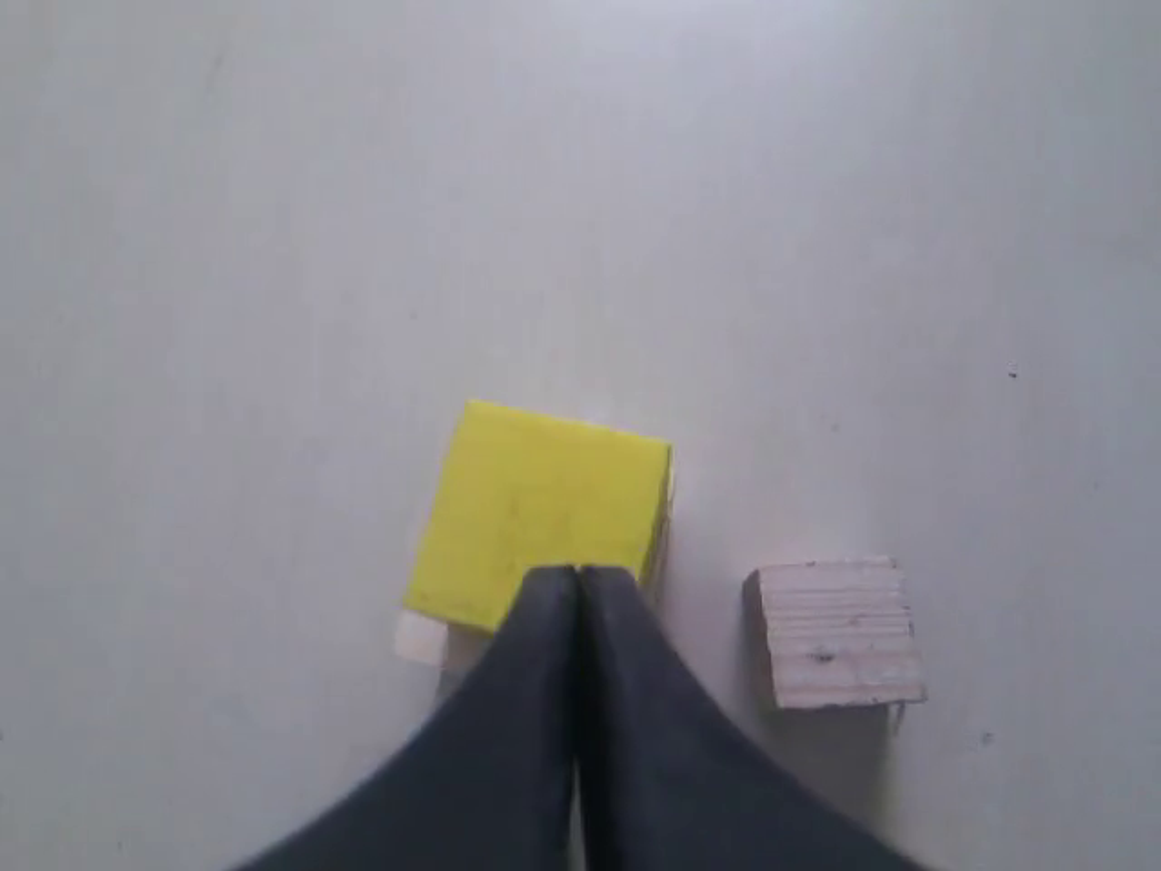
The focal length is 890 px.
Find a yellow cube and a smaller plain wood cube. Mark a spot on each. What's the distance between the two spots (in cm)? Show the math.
Yellow cube: pixel (537, 489), depth ≈ 23.9 cm
Smaller plain wood cube: pixel (831, 634), depth ≈ 31.1 cm
Offset across the image ≈ 11.4 cm
Depth offset = 31.1 − 23.9 = 7.2 cm
Distance = √(offset across the image² + depth offset²) = √(11.4² + 7.2²) = 13.5 cm
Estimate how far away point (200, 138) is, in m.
0.454
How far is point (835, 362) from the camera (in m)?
0.395
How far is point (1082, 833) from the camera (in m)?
0.331
